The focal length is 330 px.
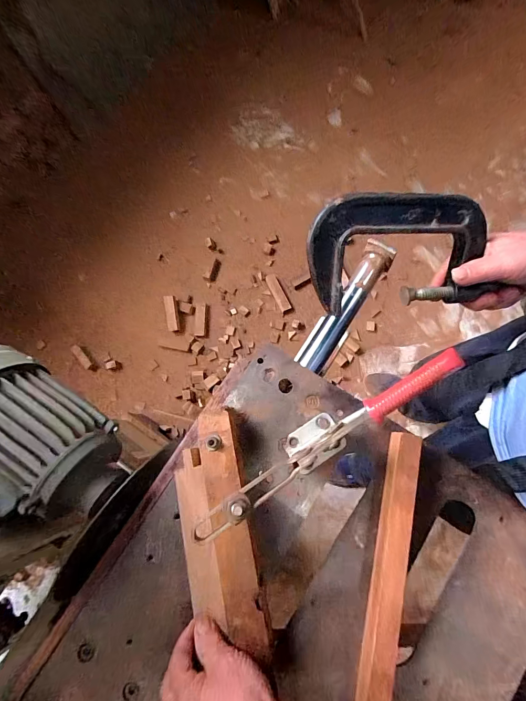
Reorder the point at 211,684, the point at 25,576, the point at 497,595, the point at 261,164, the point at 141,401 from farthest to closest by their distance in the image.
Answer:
1. the point at 261,164
2. the point at 141,401
3. the point at 25,576
4. the point at 497,595
5. the point at 211,684

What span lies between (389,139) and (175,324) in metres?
1.294

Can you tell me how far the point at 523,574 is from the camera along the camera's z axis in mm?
362

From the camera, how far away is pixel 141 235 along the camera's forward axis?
1.441 m

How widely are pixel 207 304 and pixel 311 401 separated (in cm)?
102.5

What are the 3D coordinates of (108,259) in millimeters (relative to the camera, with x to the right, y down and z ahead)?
(-635, -381, 1441)

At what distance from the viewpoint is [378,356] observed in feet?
4.079

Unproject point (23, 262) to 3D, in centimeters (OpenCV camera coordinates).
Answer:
(-93.5, -34.5, 137.8)

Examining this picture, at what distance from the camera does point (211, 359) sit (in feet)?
4.316

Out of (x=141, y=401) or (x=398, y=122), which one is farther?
(x=398, y=122)

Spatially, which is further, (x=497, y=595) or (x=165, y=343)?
(x=165, y=343)

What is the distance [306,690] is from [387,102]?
6.850 ft

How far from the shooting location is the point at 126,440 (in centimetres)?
95.2

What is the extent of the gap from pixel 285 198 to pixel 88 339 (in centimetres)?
103.6

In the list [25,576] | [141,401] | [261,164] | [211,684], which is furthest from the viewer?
[261,164]

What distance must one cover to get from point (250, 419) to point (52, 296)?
1.359 m

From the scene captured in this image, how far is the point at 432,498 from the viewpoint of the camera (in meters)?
0.385

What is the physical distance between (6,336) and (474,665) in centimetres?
160.7

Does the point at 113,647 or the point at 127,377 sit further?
the point at 127,377

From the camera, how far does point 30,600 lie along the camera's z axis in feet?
2.306

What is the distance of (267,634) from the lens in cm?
33.5

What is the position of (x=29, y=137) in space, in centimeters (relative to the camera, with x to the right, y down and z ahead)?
(-93.2, -85.5, 141.2)

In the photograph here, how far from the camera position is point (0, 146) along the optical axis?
1.333 metres
